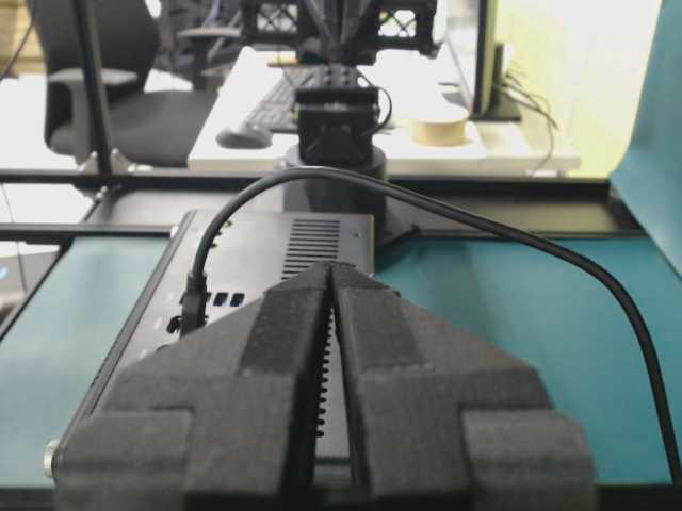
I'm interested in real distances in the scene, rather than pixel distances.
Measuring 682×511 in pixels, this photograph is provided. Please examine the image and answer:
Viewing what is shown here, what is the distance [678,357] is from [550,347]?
0.092 meters

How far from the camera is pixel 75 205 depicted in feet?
2.469

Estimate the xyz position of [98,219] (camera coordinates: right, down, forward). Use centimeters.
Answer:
(-23.8, -4.7, 69.4)

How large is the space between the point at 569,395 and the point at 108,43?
1.794 m

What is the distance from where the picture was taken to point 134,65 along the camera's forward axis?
78.58 inches

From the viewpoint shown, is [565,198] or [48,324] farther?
[565,198]

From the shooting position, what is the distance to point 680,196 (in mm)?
628

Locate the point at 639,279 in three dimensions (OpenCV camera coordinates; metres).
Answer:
(0.267, 0.011, 0.609)

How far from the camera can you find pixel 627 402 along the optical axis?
1.524 ft

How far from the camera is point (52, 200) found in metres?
0.759

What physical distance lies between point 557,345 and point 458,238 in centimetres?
17.4

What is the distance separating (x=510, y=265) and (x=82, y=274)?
1.259 ft

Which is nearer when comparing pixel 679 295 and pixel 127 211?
pixel 679 295

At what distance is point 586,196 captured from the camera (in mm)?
782

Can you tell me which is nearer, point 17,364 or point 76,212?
point 17,364

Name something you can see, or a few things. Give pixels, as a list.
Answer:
- keyboard [277, 96]

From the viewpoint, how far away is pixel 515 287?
0.590 m

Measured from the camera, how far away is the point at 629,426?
444mm
